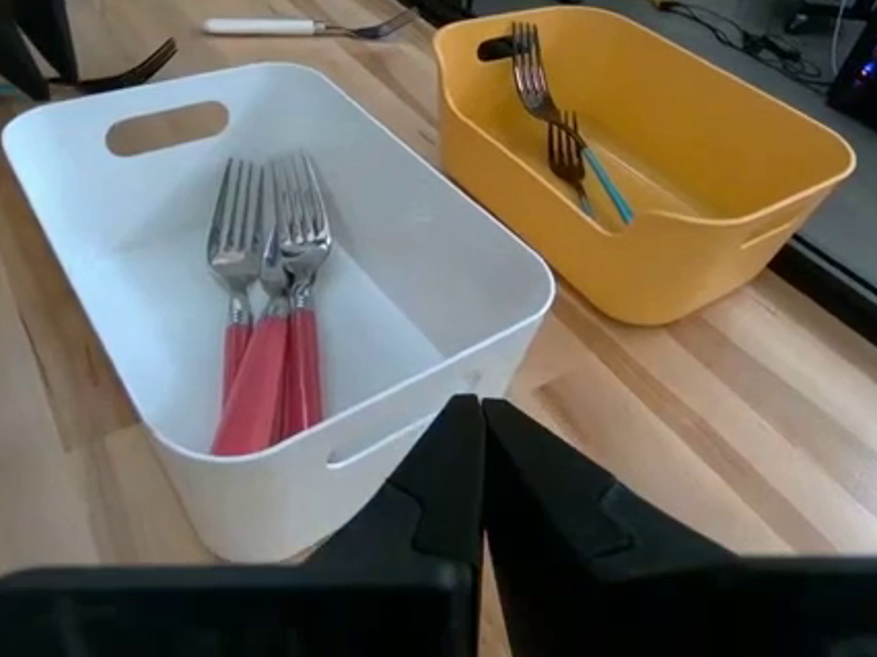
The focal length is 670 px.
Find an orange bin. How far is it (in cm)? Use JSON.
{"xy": [725, 163], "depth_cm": 38.3}
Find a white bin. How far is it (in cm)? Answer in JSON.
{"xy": [433, 287], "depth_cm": 29.4}
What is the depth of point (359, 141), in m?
0.304
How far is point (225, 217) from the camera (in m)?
0.325
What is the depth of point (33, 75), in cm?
39.8
